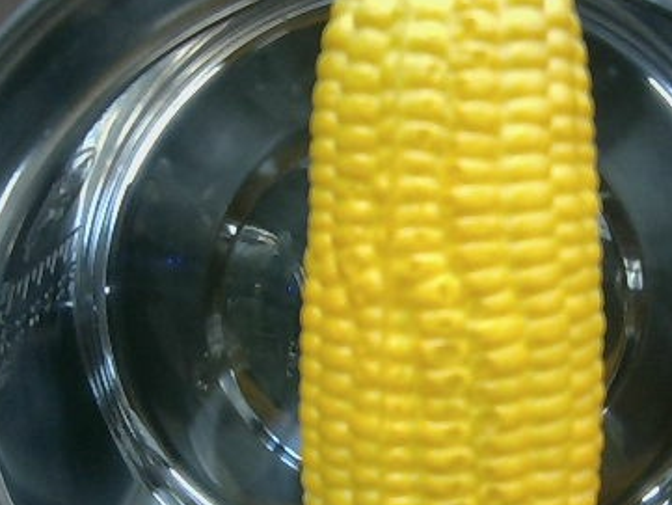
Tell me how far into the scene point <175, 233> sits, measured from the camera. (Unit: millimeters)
262 mm.
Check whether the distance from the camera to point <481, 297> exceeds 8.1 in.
No.
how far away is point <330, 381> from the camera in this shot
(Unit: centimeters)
12.6 cm.
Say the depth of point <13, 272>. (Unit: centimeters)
19.4 cm.
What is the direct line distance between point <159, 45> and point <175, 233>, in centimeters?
10.2 cm.
